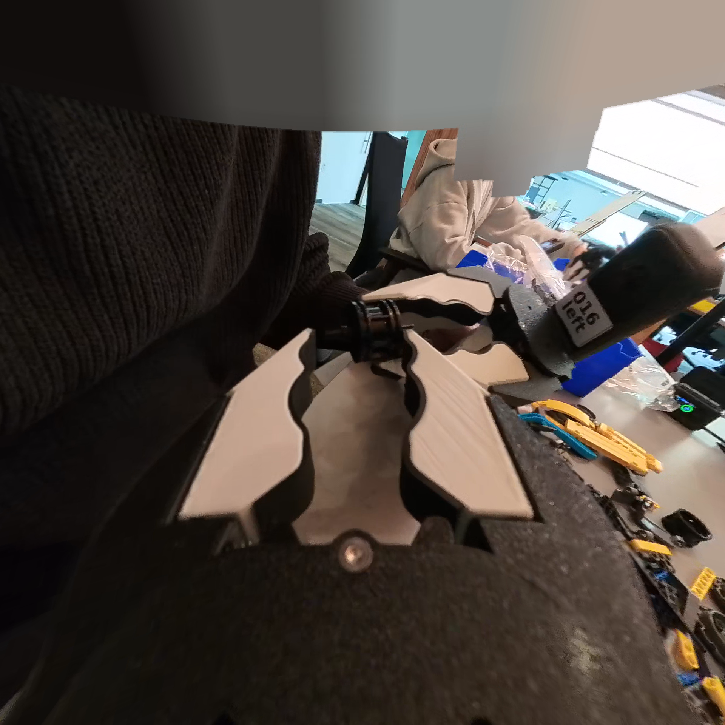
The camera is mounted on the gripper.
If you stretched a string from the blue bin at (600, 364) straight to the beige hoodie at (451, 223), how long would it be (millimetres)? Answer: 569 millimetres.
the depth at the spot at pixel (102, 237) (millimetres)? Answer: 139 millimetres.
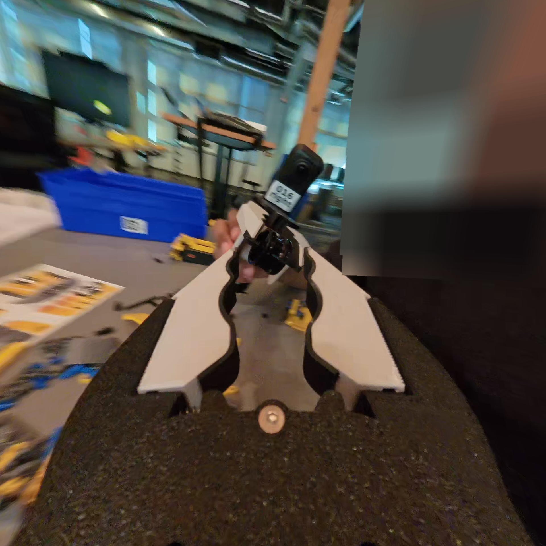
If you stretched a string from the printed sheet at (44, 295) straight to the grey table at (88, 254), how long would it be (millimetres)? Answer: 135 millimetres.
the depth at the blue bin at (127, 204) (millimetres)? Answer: 465 millimetres.
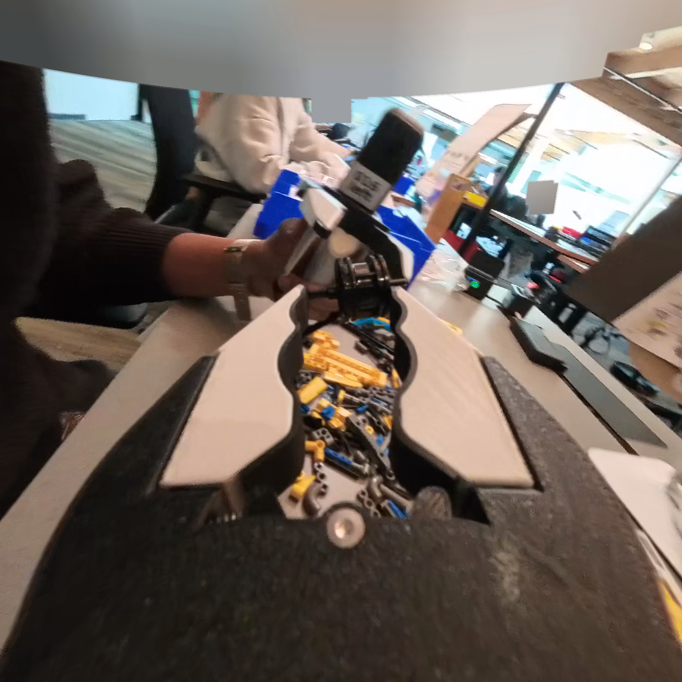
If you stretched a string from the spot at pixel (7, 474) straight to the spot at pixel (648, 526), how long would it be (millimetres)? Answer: 537 millimetres.
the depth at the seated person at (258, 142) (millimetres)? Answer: 887 millimetres.
